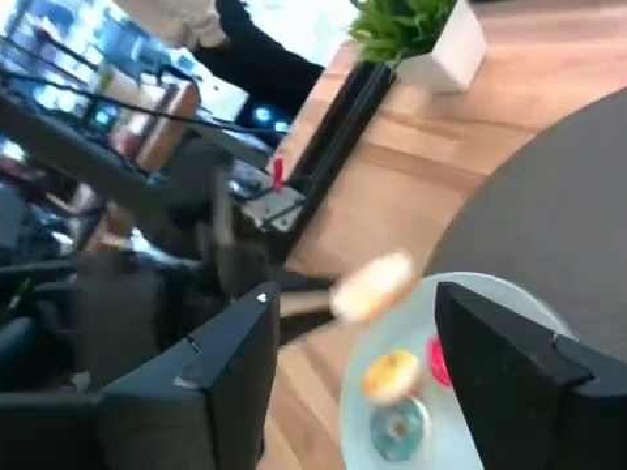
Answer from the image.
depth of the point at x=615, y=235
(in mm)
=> 263 mm
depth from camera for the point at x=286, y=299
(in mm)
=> 228 mm
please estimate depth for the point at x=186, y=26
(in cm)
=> 133.7 cm
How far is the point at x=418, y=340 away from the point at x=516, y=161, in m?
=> 0.166 m
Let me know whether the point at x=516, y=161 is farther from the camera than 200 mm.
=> yes
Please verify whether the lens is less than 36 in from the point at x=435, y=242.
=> yes
